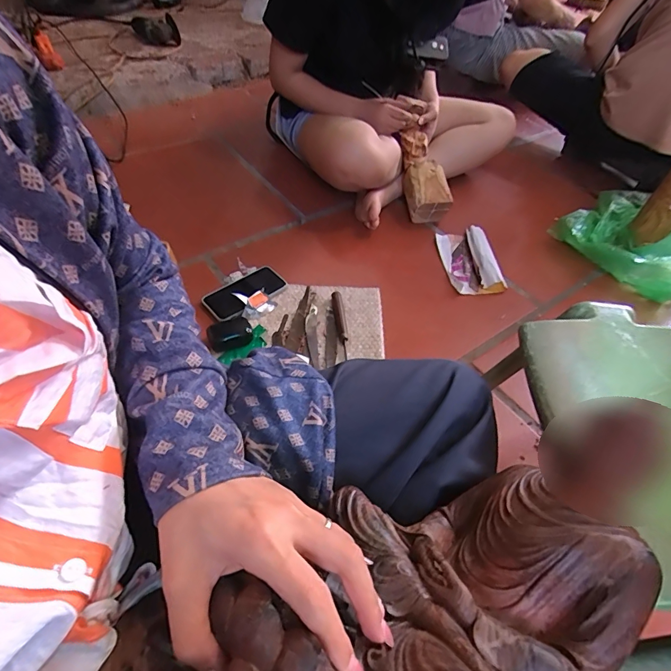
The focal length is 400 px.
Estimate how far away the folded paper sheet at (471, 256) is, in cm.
89.7
